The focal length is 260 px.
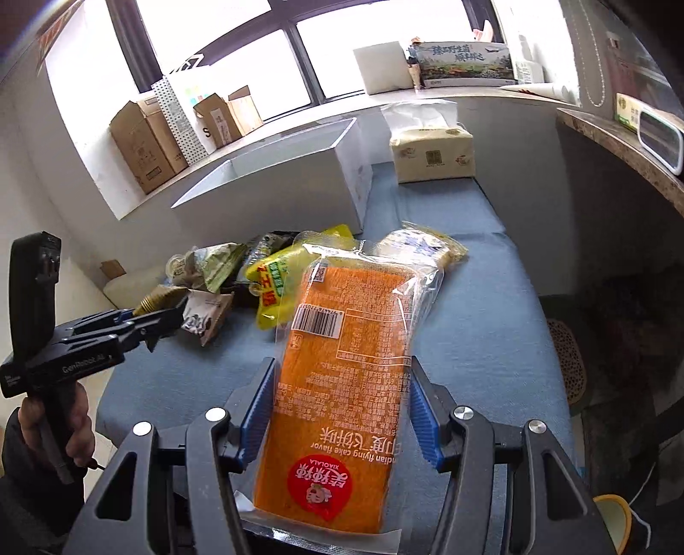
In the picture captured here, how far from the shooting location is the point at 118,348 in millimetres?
128

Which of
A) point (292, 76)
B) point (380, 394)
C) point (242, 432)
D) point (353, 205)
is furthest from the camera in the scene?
point (292, 76)

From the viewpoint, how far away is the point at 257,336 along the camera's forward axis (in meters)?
0.266

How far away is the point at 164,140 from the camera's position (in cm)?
68.3

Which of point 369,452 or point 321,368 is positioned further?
point 321,368

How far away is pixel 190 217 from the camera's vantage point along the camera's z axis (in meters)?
0.355

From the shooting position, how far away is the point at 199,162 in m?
0.705

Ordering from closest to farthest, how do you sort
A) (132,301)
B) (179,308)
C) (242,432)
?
(242,432)
(179,308)
(132,301)

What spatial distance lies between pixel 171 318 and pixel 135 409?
0.187m

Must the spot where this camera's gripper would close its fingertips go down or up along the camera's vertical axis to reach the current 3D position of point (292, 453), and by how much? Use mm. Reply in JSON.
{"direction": "down", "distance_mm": 25}

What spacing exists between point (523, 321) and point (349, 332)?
0.541ft

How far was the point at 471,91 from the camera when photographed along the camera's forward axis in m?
0.402

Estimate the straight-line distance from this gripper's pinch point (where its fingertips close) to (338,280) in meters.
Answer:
0.045

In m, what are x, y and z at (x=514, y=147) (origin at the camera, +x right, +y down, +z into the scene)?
(0.373, -0.312, 0.393)

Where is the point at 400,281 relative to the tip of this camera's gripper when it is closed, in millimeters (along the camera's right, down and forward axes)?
(31, -44, 2)

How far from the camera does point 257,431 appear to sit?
80 millimetres

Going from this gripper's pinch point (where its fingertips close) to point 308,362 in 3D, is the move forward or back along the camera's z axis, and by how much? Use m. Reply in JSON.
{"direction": "back", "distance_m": 0.020}

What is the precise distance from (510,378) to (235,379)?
0.239 metres

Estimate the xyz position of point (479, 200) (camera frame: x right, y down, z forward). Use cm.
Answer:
(20.1, -13.4, 31.3)

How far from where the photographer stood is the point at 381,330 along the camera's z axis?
0.117 meters

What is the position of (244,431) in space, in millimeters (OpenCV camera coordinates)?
(-28, 42, 69)

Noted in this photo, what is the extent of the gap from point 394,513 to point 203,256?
0.325 metres

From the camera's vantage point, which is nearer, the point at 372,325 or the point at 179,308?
the point at 372,325

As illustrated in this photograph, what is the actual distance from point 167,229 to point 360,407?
0.903 metres

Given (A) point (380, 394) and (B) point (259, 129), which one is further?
(B) point (259, 129)

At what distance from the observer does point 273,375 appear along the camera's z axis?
0.105 meters

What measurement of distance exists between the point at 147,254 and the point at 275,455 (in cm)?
107.7
